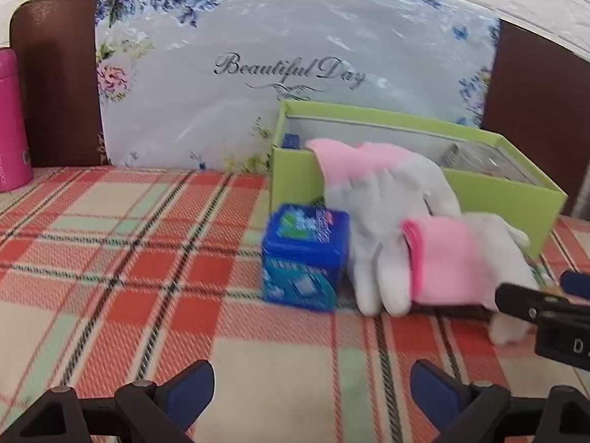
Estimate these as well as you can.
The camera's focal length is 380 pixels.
Ignore everything else; how wide is the blue packet at (307,257)? In cm, please. Number only.
5.4
How far off is the blue packet at (307,257) from whoever took this picture? In cm, please. Number only.
23.6
please estimate depth for the floral board at (297,67)
In cm, please. Number only.
37.5
